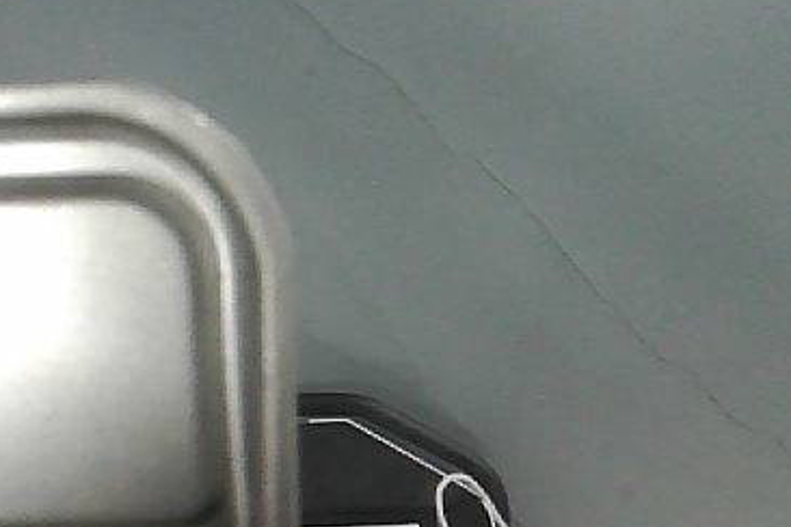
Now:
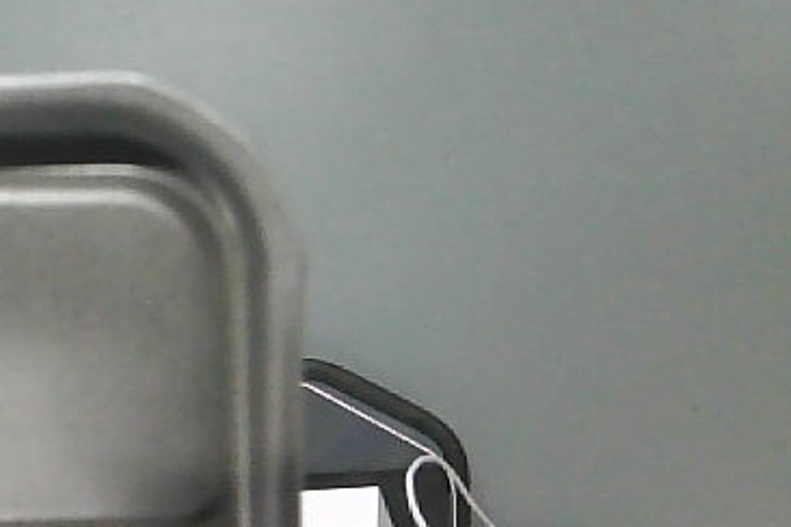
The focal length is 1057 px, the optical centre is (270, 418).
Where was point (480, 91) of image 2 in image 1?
[533, 133]
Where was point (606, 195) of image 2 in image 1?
[656, 238]
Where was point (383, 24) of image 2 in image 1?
[437, 66]
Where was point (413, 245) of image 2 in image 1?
[462, 283]
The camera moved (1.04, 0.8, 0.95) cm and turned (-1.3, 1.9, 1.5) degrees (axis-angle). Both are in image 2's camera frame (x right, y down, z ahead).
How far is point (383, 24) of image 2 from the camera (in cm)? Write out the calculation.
In image 1: (437, 66)
Lens distortion: small
With the camera's turn undone = (437, 66) rotated by (1.3, -1.9, -1.5) degrees = (393, 37)
Disparity in y = 37 - 24 = 13 px
Pixels from centre = 37 - 418 = -381 px
Depth = (focal length × move down - pixels from centre × move ahead) / disparity = (1057 × 0.8 - (-381) × 0.95) / 13 = (845.6 - (-361.95)) / 13 = 1207.55 / 13 = 92.9 cm
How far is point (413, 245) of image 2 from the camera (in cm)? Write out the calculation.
In image 1: (462, 283)
Lens distortion: small
With the camera's turn undone = (462, 283) rotated by (1.3, -1.9, -1.5) degrees = (423, 255)
Disparity in x = 423 - 413 = 10 px
Pixels from centre = 423 - 270 = 153 px
Depth = (focal length × move right - pixels from centre × move ahead) / disparity = (1057 × 1.04 - 153 × 0.95) / 10 = (1099.28 - 145.35) / 10 = 953.93 / 10 = 95.4 cm
